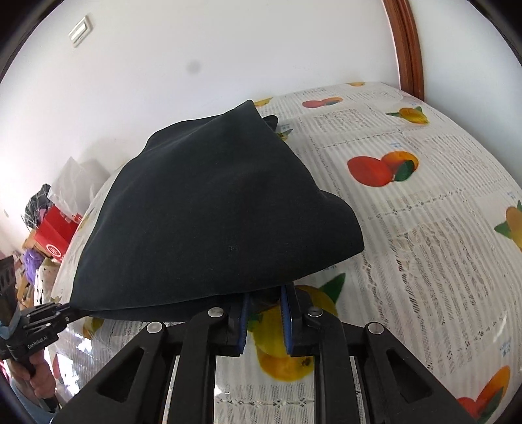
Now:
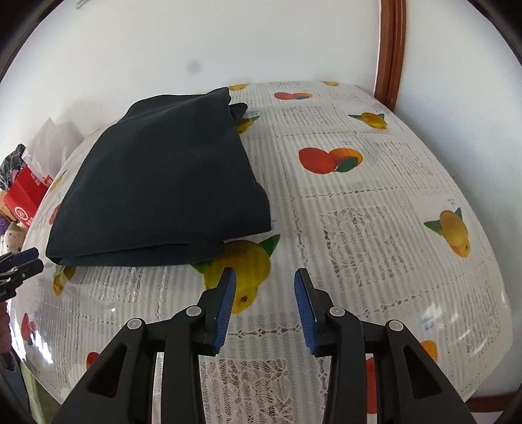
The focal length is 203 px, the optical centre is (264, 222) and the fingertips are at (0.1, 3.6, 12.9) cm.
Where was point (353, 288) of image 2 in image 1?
[436, 328]
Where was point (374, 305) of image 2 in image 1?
[457, 343]
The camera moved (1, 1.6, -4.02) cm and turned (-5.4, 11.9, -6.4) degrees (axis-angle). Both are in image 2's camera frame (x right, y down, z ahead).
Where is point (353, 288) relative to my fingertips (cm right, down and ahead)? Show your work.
Match in image 1: (436, 328)
Lens distortion: too large to triangulate
Estimated depth ≈ 14.5 cm
Right of the camera ≈ 7.2 cm
Down from the camera ≈ 5.3 cm
Offset = (right, down, depth) - fingertips = (7.2, 5.3, 14.5) - (0.1, 3.6, 12.9) = (7.1, 1.7, 1.6) cm
Would the fingertips close on that exact spot? no
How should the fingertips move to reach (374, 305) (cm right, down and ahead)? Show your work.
Match in image 1: (457, 343)
Lens distortion: too large to triangulate
Estimated depth ≈ 13.5 cm
Right of the camera ≈ 8.8 cm
Down from the camera ≈ 6.6 cm
Offset = (right, down, depth) - fingertips = (8.8, 6.6, 13.5) - (0.1, 3.6, 12.9) = (8.7, 3.0, 0.6) cm
Would the fingertips close on that exact spot? no
